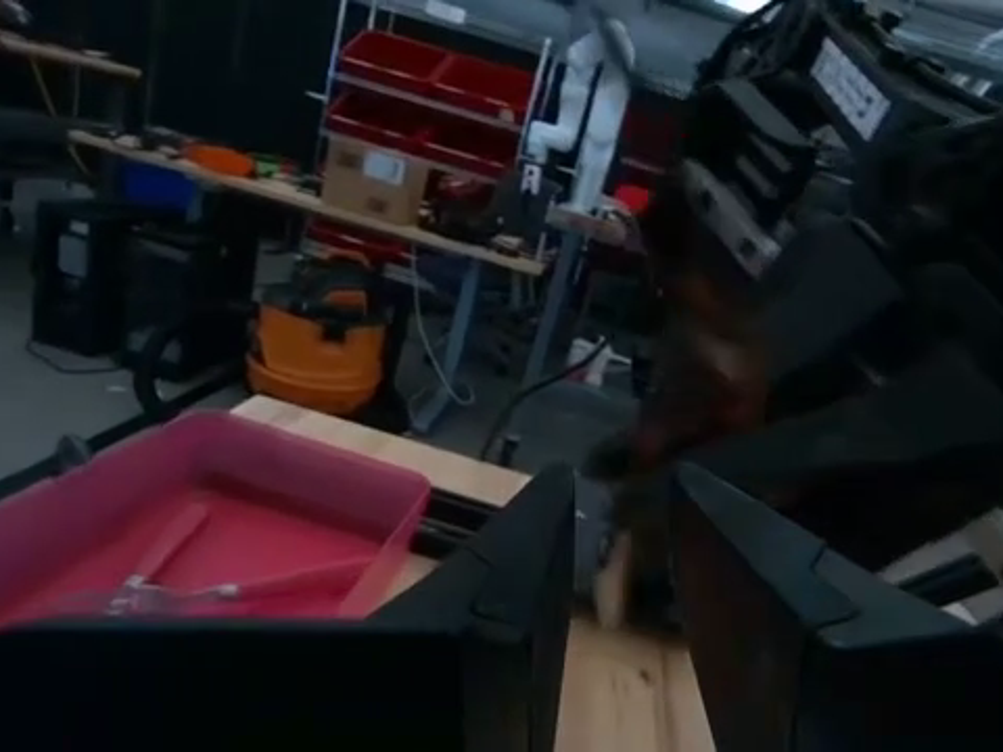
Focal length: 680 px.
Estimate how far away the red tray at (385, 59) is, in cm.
346.4
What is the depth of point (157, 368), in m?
2.36
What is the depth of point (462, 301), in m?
2.81
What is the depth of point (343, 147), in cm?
240.0
